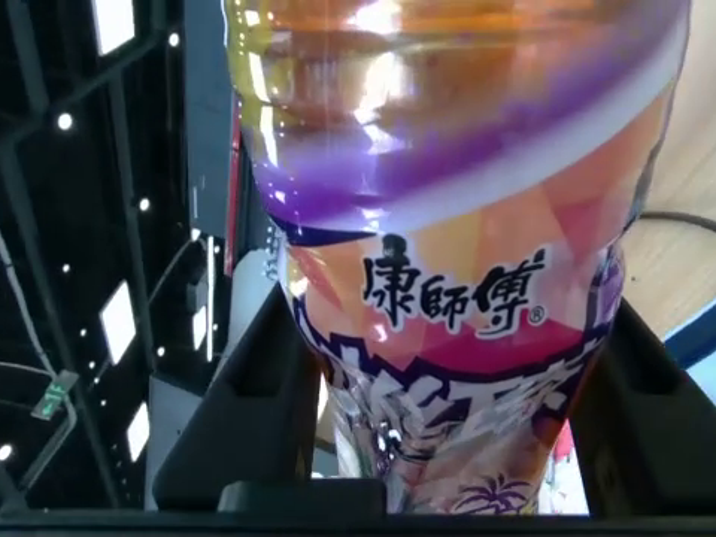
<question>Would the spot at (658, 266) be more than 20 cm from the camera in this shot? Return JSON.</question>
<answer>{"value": true}</answer>
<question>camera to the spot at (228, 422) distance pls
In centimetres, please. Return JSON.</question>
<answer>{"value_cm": 8.0}</answer>
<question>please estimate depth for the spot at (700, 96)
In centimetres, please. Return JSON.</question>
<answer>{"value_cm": 31.7}</answer>
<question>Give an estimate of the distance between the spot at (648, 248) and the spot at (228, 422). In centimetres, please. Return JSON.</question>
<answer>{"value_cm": 34.2}</answer>
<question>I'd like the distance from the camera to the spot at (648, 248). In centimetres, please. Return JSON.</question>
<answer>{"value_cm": 33.4}</answer>
